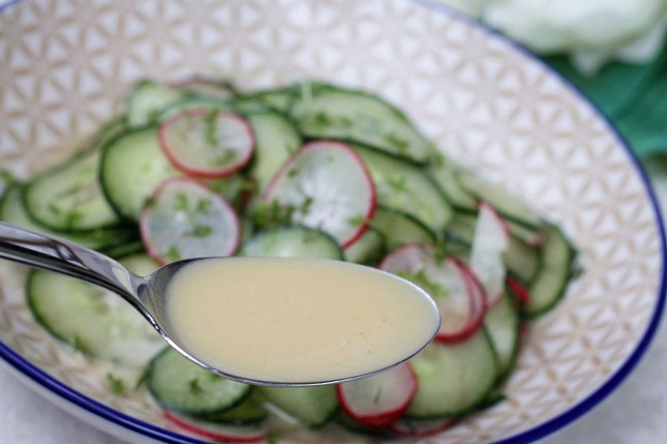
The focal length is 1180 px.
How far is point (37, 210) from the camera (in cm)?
32.7
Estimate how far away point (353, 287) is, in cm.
29.1
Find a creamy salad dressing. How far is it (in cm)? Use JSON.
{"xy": [298, 318], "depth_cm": 28.2}
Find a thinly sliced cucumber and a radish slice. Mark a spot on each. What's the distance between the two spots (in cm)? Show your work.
Thinly sliced cucumber: pixel (359, 121), depth: about 36.0 cm
Radish slice: pixel (326, 189), depth: about 33.1 cm
Offset across the image: about 2.4 cm
Depth offset = 36.0 - 33.1 = 2.9 cm
Straight-line distance = sqrt(offset across the image^2 + depth offset^2) = sqrt(2.4^2 + 2.9^2) = 3.8 cm
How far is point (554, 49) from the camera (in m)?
0.421
